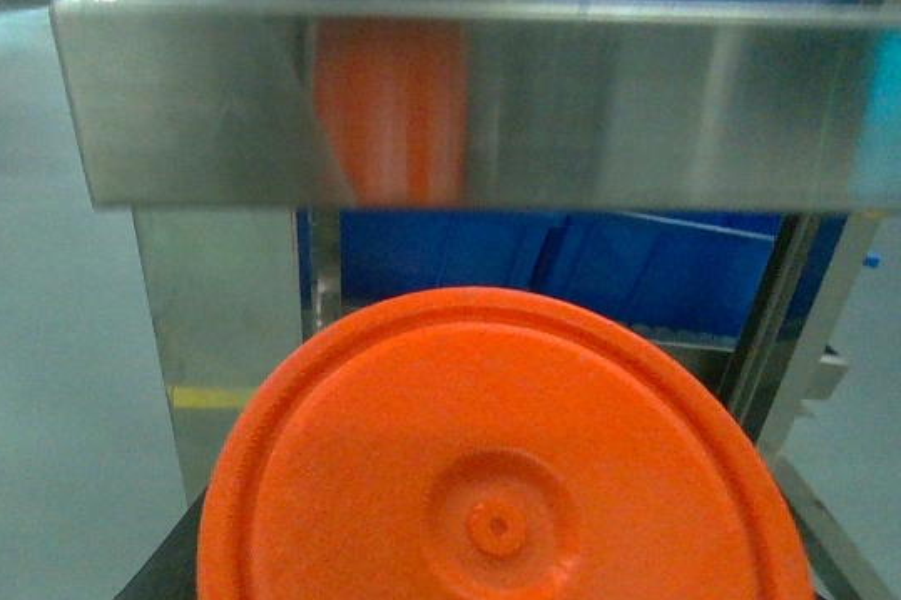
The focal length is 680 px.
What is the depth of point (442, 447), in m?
0.06
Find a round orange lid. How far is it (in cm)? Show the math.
Position in the image: (478, 483)
Opposite edges: (213, 484), (773, 484)
Apparent size = 773 − 213 = 560 px
Real size ≈ 5.3 cm
Depth = focal length × real size ÷ apparent size = 680 × 5.3 ÷ 560 = 6.4 cm
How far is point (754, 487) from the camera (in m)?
0.06
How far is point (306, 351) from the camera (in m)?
0.07
